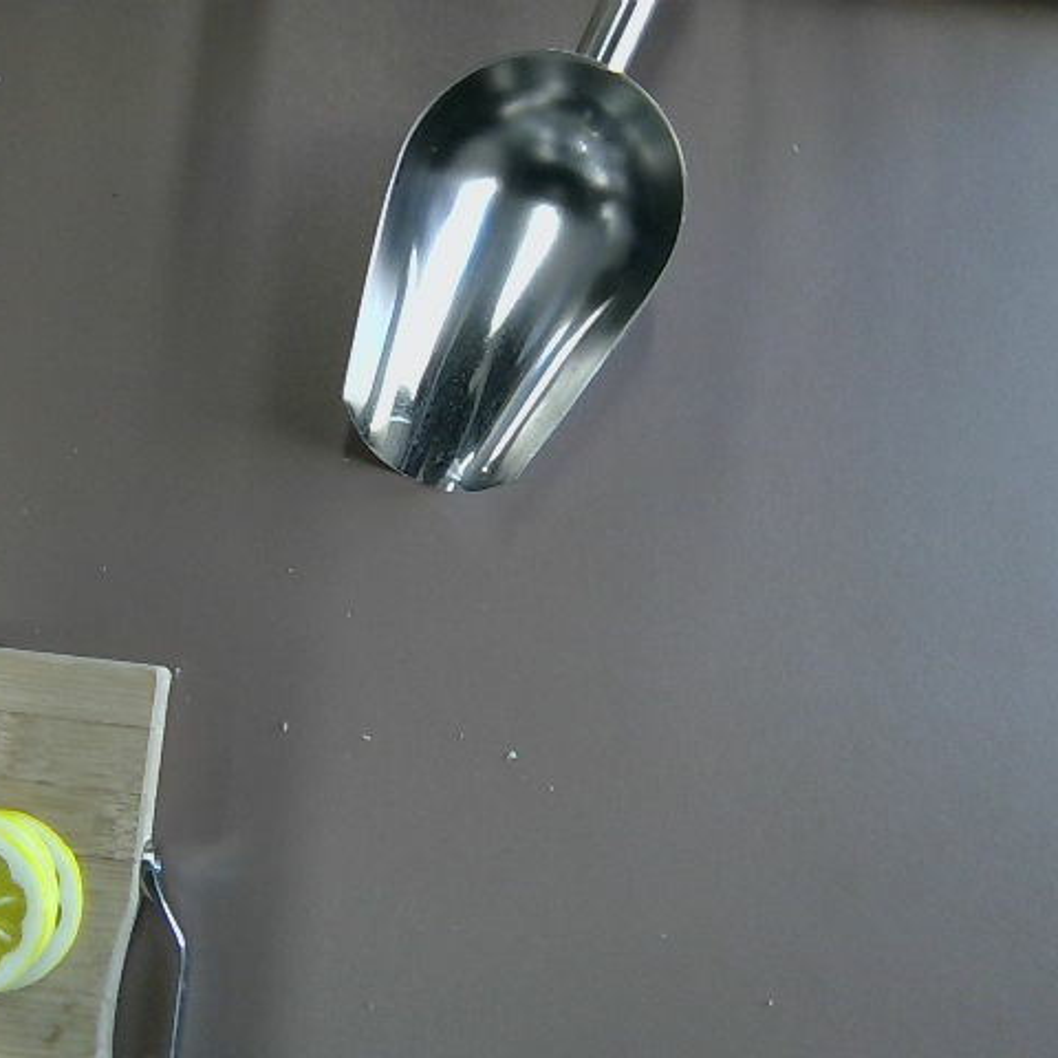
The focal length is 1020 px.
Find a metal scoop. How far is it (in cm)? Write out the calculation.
Pixel: (534, 203)
Edges: (388, 191), (655, 280)
Span in the image = sqrt((655 - 388)^2 + (280 - 191)^2) = 281 px
Real span: about 9.3 cm
Depth = focal length * real span / span in the image = 1020 * 9.3 / 281 = 33.8 cm
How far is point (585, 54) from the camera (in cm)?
33.2
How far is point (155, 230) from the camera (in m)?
0.38
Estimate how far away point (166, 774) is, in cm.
35.7
